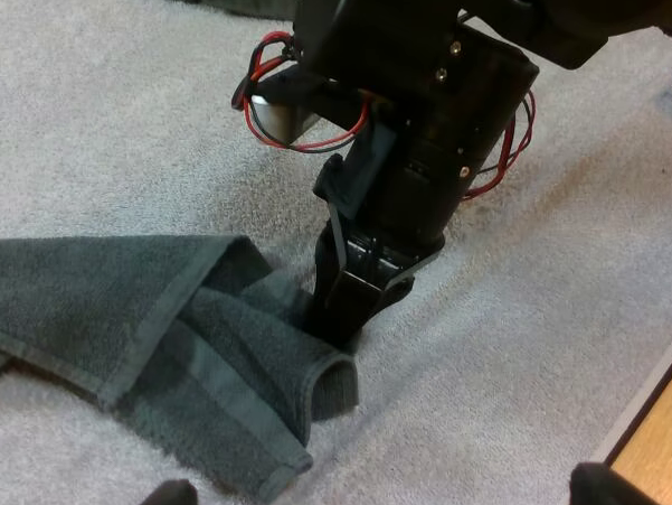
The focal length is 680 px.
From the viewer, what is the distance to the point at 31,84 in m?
0.418

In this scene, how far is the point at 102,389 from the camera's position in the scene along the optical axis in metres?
0.330

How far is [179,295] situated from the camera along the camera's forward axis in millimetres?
346

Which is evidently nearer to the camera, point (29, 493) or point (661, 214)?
point (29, 493)

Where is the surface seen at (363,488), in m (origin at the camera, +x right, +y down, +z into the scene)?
(0.014, 0.119, 0.343)

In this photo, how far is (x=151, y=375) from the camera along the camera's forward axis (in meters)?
0.338

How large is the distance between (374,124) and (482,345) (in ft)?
0.557

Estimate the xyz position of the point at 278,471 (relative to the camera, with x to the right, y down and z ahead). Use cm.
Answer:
(-2.7, 10.6, 33.0)

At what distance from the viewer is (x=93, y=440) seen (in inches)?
13.05

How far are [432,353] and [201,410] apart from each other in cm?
13.1

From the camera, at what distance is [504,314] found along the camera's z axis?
1.328 ft

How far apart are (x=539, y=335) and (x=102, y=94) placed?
0.991 ft

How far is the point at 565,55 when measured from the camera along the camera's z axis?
248 millimetres

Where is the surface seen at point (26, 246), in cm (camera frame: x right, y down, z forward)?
(-15.6, -0.3, 34.9)

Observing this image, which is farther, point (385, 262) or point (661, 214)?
point (661, 214)

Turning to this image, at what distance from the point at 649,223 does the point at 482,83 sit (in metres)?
0.264

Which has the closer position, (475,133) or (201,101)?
(475,133)

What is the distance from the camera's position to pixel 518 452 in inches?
14.45

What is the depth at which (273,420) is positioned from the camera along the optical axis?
1.108 ft

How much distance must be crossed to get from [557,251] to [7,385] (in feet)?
1.058

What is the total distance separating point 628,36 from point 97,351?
1.514 feet
